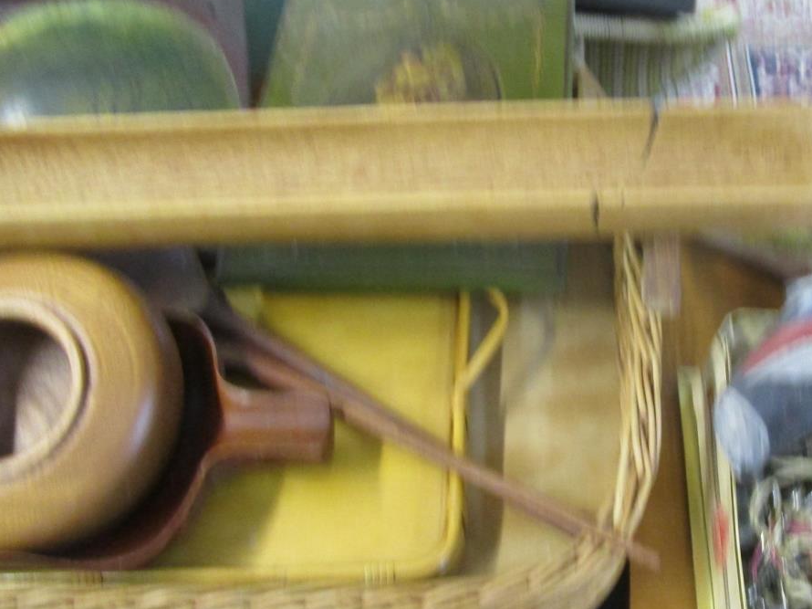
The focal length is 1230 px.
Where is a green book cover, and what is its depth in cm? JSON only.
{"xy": [420, 43], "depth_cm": 73.5}
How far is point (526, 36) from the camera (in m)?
0.734
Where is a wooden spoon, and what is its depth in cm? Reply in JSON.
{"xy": [348, 399], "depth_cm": 66.6}
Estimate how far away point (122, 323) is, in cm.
61.5
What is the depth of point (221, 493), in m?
0.663
